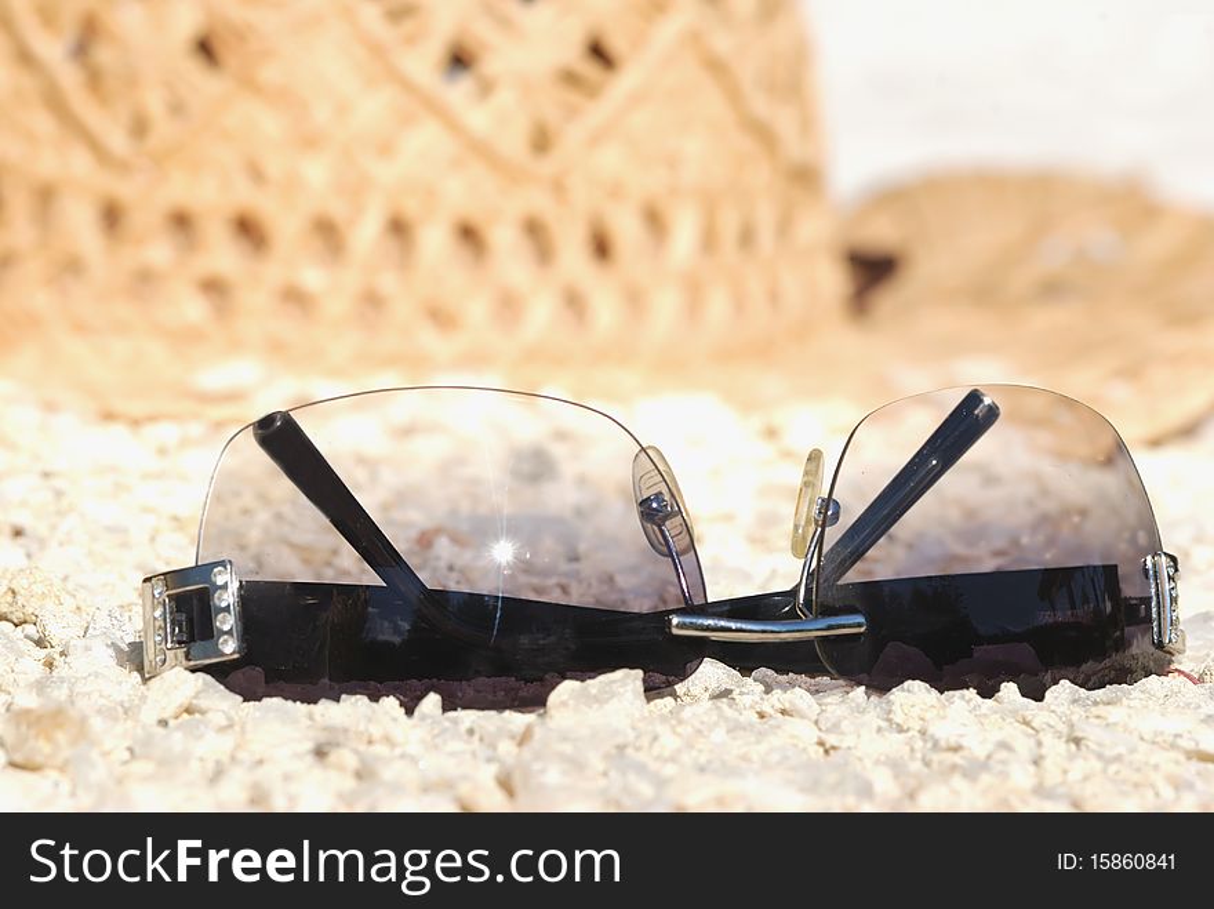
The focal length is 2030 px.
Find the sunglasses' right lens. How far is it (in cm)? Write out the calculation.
Position in the image: (454, 533)
Edge pixels: (206, 508), (698, 570)
Apparent size = sqrt((698 - 206)^2 + (570 - 508)^2) = 496 px
Physical size: about 6.8 cm
Depth = focal length * physical size / apparent size = 2030 * 6.8 / 496 = 27.8 cm
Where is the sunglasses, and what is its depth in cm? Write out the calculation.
Position in the image: (622, 568)
Edge pixels: (142, 585), (1160, 552)
Apparent size = sqrt((1160 - 142)^2 + (585 - 552)^2) = 1019 px
Physical size: about 14.1 cm
Depth = focal length * physical size / apparent size = 2030 * 14.1 / 1019 = 28.1 cm
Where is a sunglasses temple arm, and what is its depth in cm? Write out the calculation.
Position in the image: (912, 482)
Edge pixels: (822, 577), (991, 399)
Apparent size = sqrt((991 - 822)^2 + (577 - 399)^2) = 245 px
Physical size: about 3.5 cm
Depth = focal length * physical size / apparent size = 2030 * 3.5 / 245 = 29.0 cm
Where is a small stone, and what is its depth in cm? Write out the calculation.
Position in the image: (599, 697)
Edge pixels: (546, 706), (643, 690)
Apparent size = sqrt((643 - 546)^2 + (706 - 690)^2) = 98 px
Physical size: about 1.2 cm
Depth = focal length * physical size / apparent size = 2030 * 1.2 / 98 = 24.9 cm
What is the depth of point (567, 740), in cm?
24.0
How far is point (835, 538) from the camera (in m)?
0.285
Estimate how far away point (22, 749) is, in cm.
23.5
